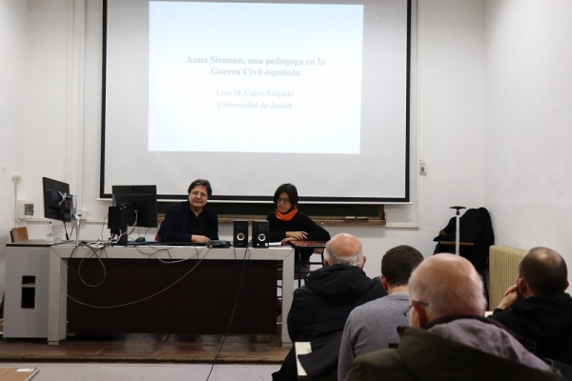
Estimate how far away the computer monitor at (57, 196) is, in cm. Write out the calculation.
Opposite edges: (57, 180), (59, 220)
Actual size ≈ 31.6 cm
Size in pixels = √((59 − 57)² + (220 − 180)²) = 40 px
Focal length ≈ 560 px
Distance from the camera = focal length × actual size ÷ size in pixels = 560 × 31.6 ÷ 40 = 442.4 cm
